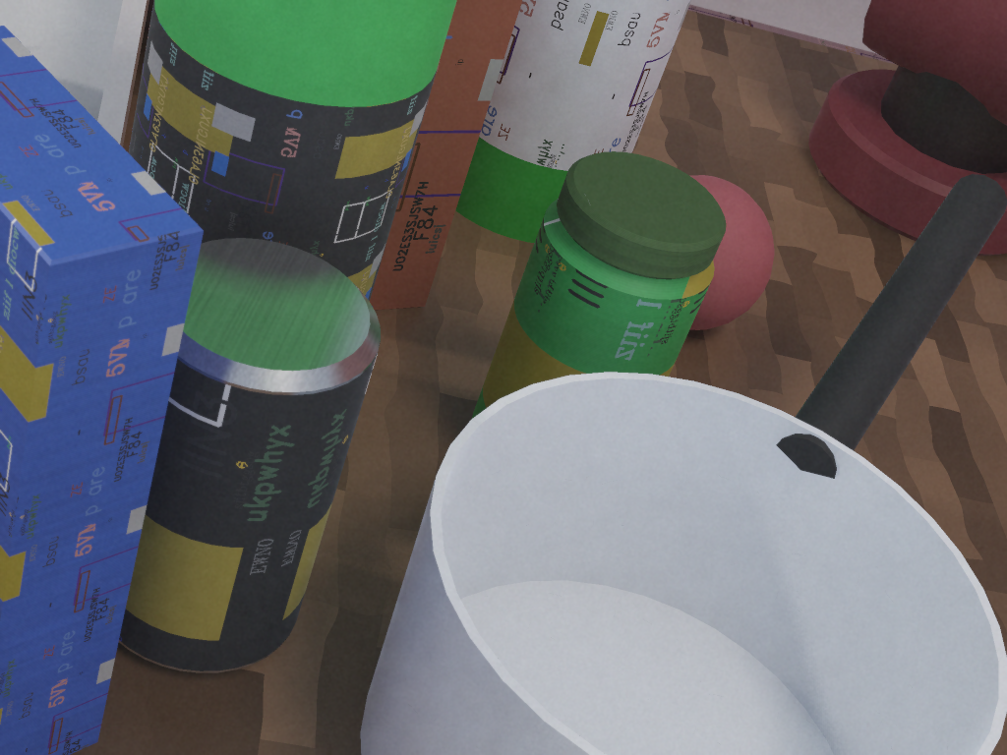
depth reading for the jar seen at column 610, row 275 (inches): 21.3
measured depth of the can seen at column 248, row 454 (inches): 17.3
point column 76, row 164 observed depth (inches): 14.3
